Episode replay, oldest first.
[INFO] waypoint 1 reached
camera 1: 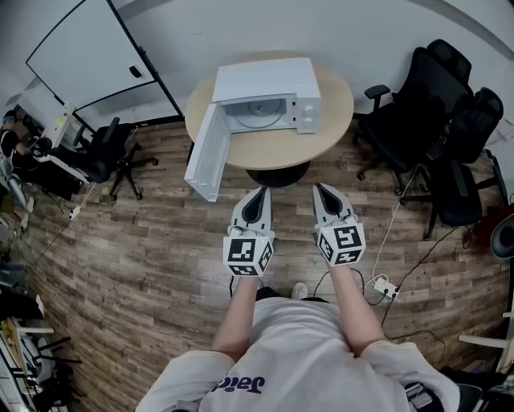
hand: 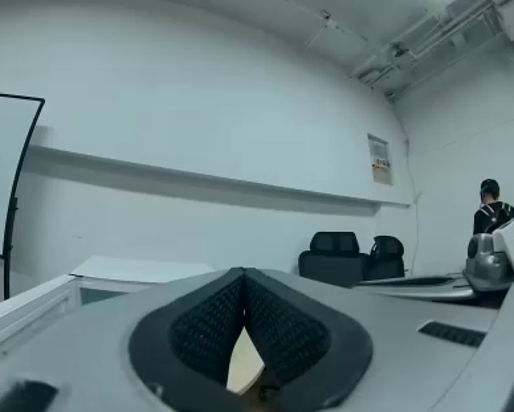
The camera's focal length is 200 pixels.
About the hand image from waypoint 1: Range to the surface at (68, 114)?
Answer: Approx. 83.7 cm.
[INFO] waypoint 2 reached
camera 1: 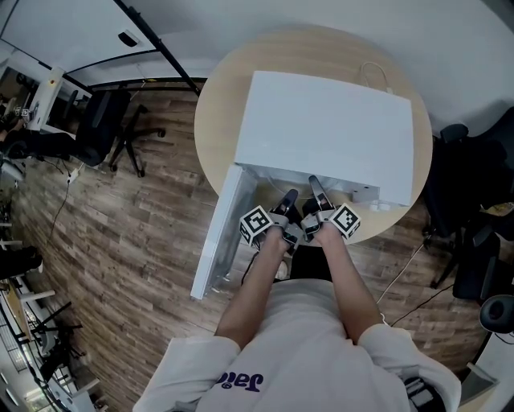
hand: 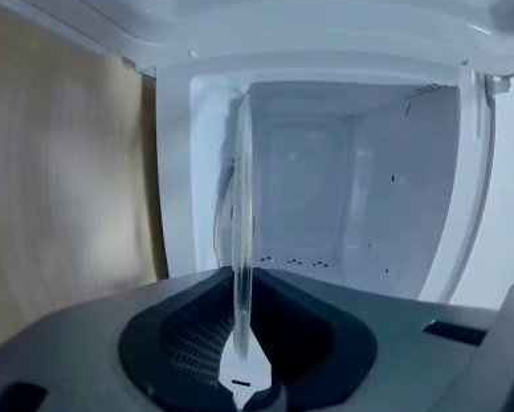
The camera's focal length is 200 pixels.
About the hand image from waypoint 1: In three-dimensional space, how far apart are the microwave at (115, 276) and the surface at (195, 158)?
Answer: Approx. 87.0 cm.
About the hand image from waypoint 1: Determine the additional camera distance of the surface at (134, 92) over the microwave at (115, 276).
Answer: Approx. 56.7 cm.
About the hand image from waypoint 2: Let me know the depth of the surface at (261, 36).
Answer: Approx. 7.4 cm.
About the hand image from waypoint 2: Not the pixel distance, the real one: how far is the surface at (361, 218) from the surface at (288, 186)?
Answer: Approx. 14.7 cm.
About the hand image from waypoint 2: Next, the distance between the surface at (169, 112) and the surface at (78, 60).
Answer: Approx. 6.5 cm.
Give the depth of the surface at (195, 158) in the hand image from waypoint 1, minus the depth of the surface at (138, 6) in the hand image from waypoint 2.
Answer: 112.7 cm.
